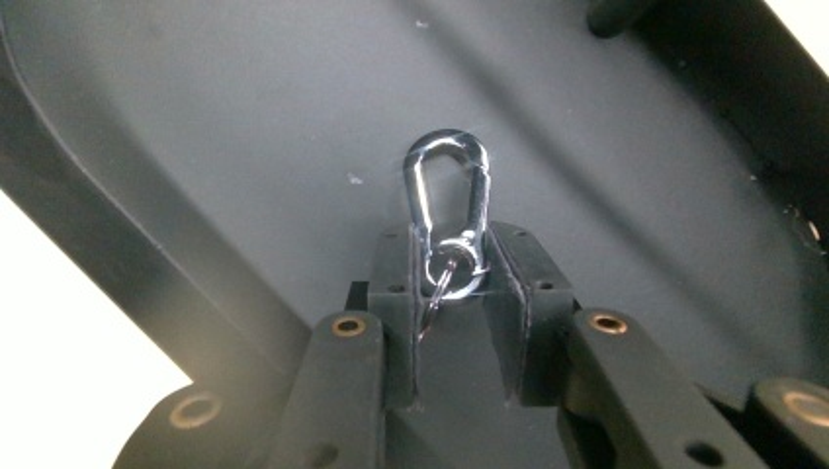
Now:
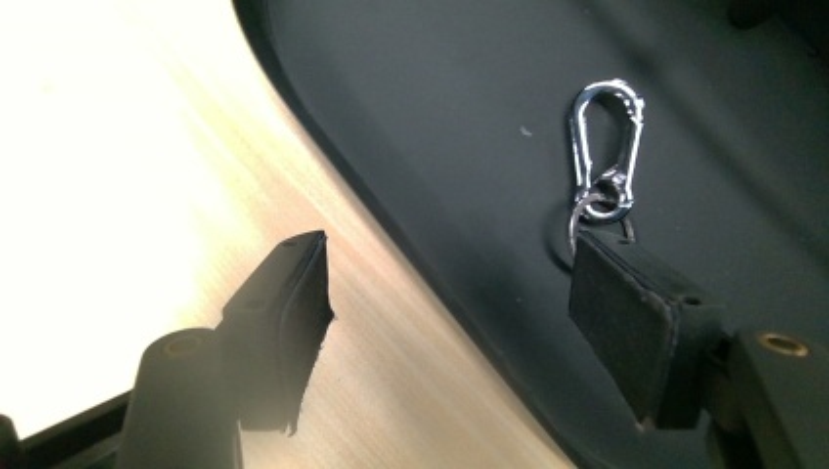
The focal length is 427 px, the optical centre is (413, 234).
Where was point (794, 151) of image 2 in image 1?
[668, 182]
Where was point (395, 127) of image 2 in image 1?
[194, 184]
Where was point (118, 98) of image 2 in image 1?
out of view
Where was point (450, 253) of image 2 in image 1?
[277, 331]
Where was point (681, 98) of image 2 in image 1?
[537, 126]
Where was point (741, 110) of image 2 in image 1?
[608, 136]
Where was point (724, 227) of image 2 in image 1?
[595, 276]
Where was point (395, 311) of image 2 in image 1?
hidden
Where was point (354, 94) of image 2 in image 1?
[137, 145]
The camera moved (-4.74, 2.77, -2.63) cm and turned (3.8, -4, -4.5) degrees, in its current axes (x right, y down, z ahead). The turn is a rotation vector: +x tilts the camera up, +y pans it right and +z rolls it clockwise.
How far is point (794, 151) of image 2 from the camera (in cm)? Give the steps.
Match in image 1: (668, 182)
Lens distortion: small
Corrected for the turn = (668, 182) rotated by (-3.8, 4, 4.5) degrees = (711, 231)
Parallax in x = 711 - 794 = -83 px
Pixels from centre = 711 - 413 = 298 px
Depth = (focal length * move right - pixels from centre * move ahead) / parallax = (427 * (-4.74) - 298 * (-2.63)) / (-83) = (-2023.98 - (-783.74)) / (-83) = -1240.24 / (-83) = 14.9 cm
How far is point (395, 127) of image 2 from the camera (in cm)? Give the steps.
Match in image 1: (194, 184)
Lens distortion: small
Corrected for the turn = (194, 184) rotated by (-3.8, 4, 4.5) degrees = (235, 198)
Parallax in x = 235 - 395 = -160 px
Pixels from centre = 235 - 413 = -178 px
Depth = (focal length * move right - pixels from centre * move ahead) / parallax = (427 * (-4.74) - (-178) * (-2.63)) / (-160) = (-2023.98 - 468.14) / (-160) = -2492.12 / (-160) = 15.6 cm
